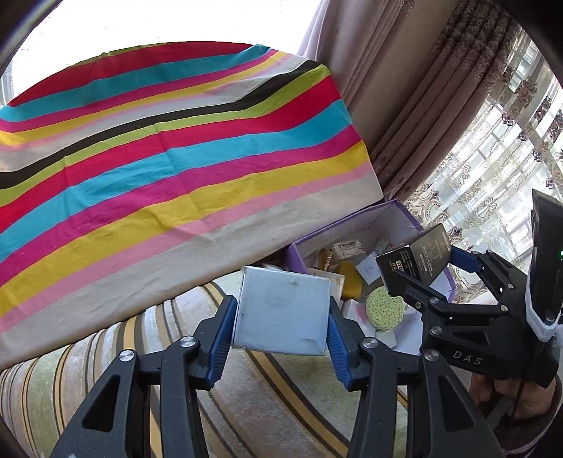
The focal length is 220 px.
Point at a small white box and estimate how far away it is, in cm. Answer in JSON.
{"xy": [282, 312], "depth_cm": 9.9}
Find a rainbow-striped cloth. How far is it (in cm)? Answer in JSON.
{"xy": [153, 171], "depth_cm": 26.9}
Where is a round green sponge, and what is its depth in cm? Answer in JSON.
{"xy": [384, 310], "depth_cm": 32.8}
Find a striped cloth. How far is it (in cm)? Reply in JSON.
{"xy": [270, 404], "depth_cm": 10.1}
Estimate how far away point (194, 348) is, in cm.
7.3
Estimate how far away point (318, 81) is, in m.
0.394
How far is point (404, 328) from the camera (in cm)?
37.6
